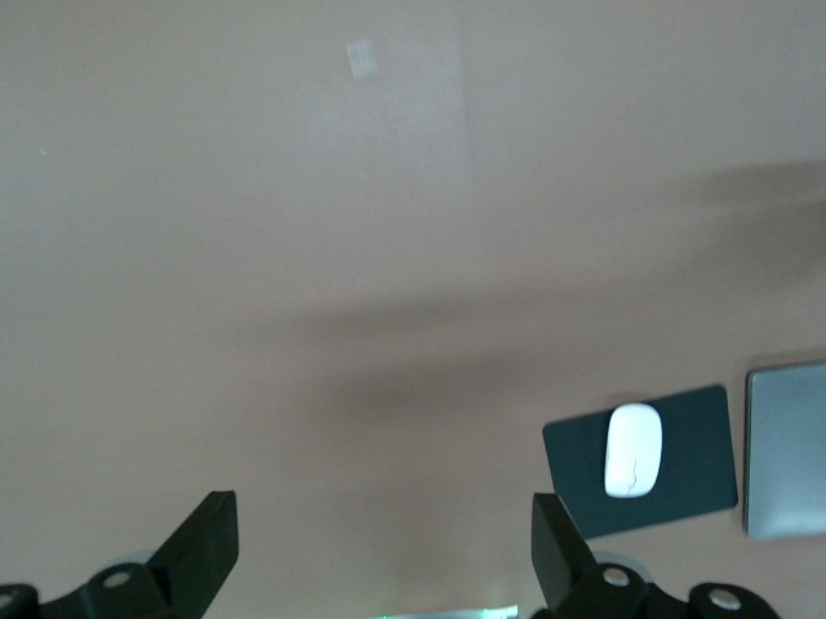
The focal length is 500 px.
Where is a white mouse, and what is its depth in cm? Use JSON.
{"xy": [635, 450], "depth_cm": 54.7}
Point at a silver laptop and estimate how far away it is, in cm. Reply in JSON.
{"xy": [787, 450], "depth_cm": 55.7}
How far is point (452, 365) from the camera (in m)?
0.543
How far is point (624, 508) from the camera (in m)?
0.581
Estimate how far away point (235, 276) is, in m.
0.519
